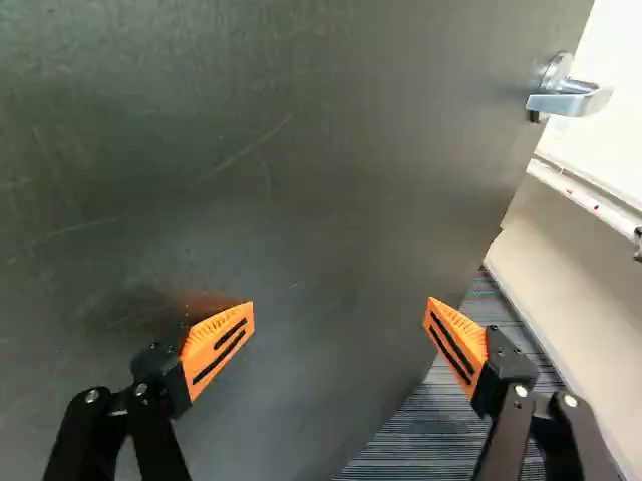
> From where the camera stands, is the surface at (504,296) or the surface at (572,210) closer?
The surface at (572,210)
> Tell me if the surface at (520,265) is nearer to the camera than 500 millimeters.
No
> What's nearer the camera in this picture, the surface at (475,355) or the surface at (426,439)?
The surface at (475,355)
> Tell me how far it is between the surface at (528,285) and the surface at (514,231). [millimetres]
Roughly 309 millimeters
